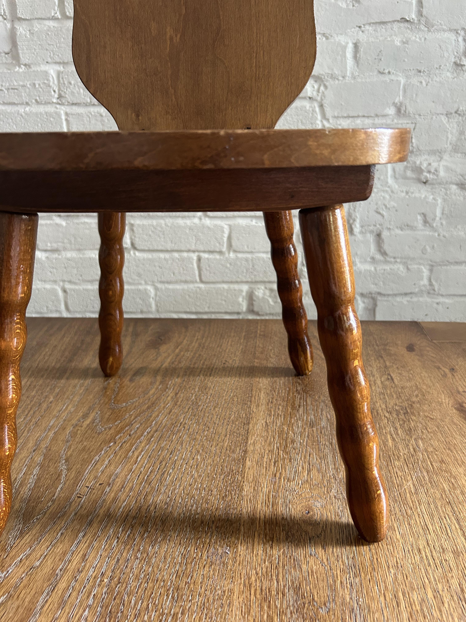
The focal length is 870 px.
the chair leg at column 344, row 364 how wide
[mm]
37 millimeters.

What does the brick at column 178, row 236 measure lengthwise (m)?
0.18 meters.

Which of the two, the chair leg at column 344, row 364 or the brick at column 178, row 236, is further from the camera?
The brick.

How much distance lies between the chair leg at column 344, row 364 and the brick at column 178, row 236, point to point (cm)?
86 centimeters.

